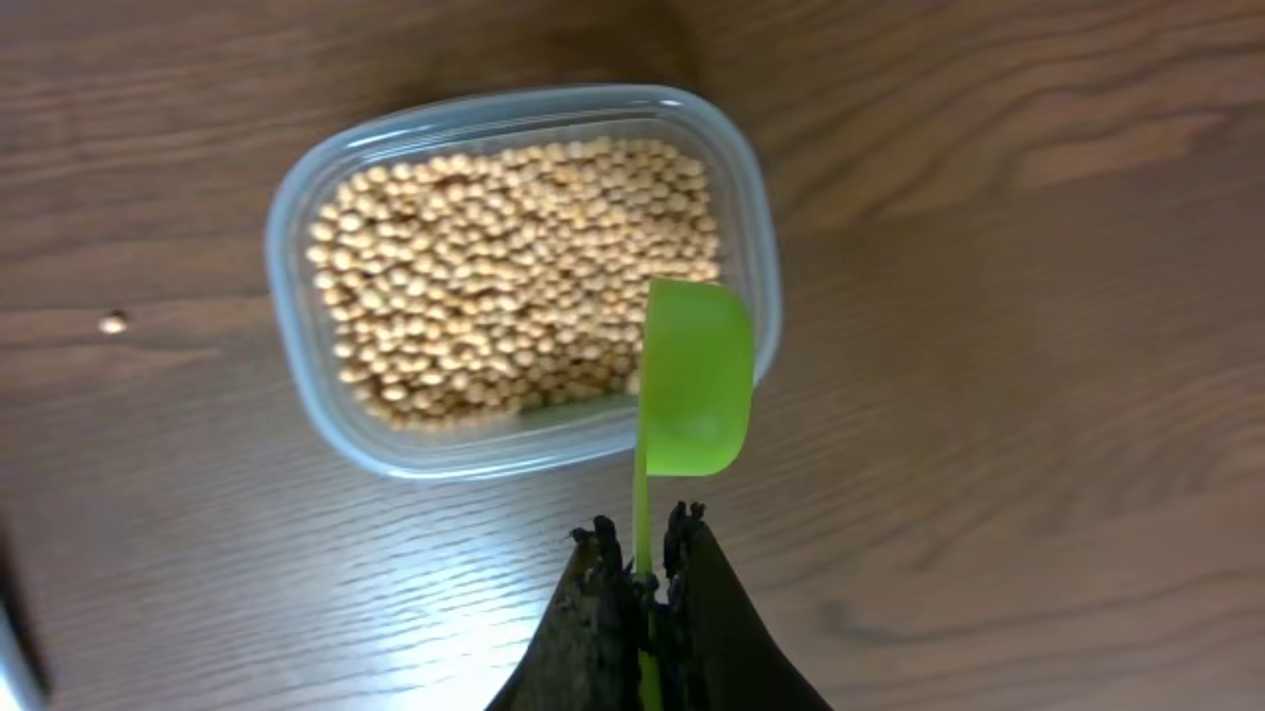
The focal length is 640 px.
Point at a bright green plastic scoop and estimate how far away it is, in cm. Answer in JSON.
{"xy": [700, 348], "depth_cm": 12.8}
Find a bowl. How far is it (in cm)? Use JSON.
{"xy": [560, 435], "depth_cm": 22.1}
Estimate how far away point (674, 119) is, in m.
0.215
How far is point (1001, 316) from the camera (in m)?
0.319
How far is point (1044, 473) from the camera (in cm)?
33.2
